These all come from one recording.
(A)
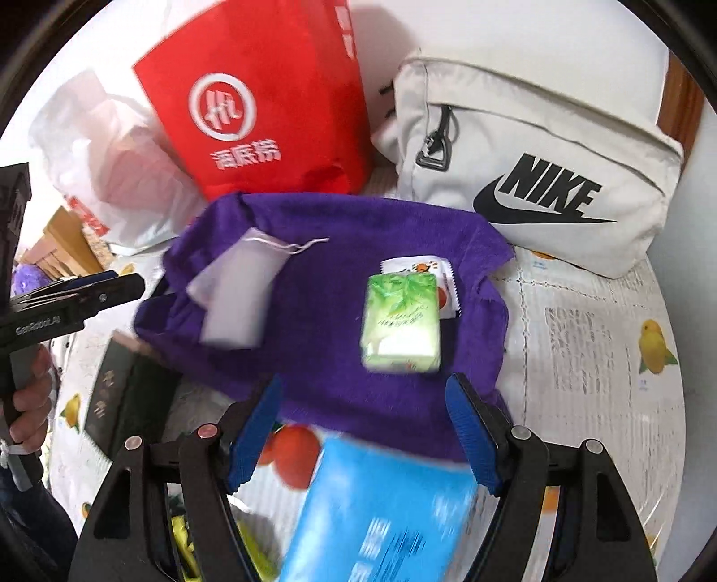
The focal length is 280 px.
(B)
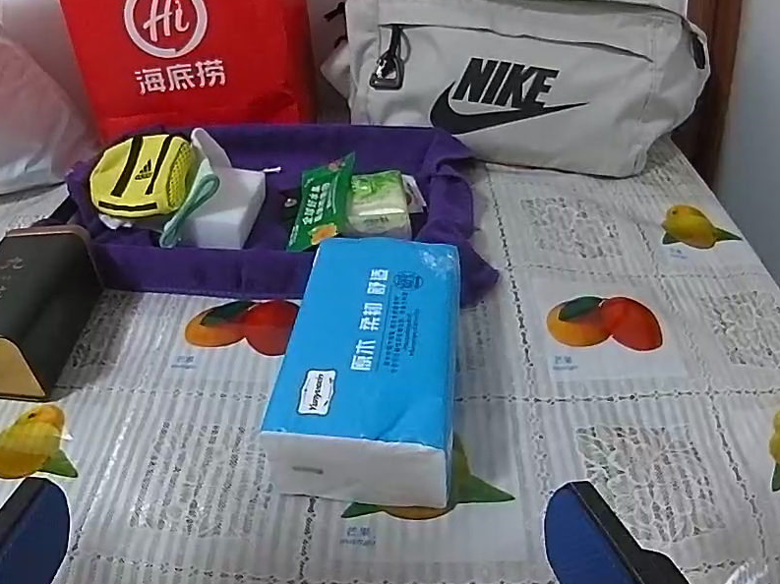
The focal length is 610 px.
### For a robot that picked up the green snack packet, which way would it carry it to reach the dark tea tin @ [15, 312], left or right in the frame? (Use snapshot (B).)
left

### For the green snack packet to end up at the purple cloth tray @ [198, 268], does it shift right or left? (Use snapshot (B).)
left

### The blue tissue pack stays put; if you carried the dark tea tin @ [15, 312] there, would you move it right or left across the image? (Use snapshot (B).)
right

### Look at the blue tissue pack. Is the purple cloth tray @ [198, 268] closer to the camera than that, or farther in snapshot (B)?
farther

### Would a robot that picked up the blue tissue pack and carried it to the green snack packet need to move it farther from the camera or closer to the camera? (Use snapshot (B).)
farther

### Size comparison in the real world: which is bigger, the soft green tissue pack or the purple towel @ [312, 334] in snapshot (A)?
purple towel

